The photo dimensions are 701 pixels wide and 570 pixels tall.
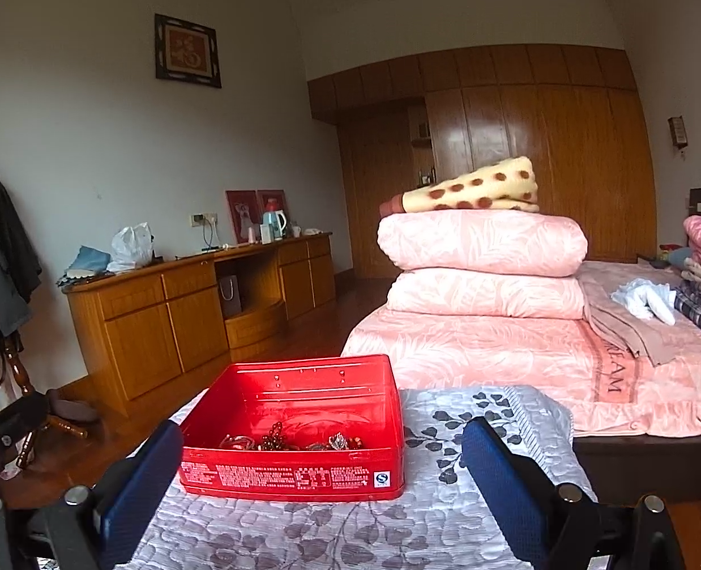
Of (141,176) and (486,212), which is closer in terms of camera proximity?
(486,212)

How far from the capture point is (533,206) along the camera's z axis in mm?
1009

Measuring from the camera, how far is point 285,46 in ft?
10.91

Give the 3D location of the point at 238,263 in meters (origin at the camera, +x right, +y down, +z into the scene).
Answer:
(-0.811, -0.169, 2.453)

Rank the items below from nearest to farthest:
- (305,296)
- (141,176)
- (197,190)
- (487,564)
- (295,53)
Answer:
(487,564) → (141,176) → (197,190) → (305,296) → (295,53)

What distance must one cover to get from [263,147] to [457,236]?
2.63 meters

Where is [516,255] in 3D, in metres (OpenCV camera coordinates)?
(0.471, -0.093, 0.908)

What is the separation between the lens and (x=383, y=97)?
3407 mm

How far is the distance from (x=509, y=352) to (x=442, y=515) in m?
0.60

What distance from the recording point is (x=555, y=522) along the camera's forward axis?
5.8cm

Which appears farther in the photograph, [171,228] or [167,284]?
[171,228]

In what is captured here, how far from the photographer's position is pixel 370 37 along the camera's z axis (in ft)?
10.73

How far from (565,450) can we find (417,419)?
0.21 meters

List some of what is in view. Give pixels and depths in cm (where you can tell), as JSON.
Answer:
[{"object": "pink bedspread", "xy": [492, 355], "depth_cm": 78.9}, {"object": "red tin box", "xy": [293, 429]}]

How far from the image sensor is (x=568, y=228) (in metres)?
0.87

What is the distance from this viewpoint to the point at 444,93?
3126 mm

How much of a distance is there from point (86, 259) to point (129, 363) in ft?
2.04

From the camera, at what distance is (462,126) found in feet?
10.29
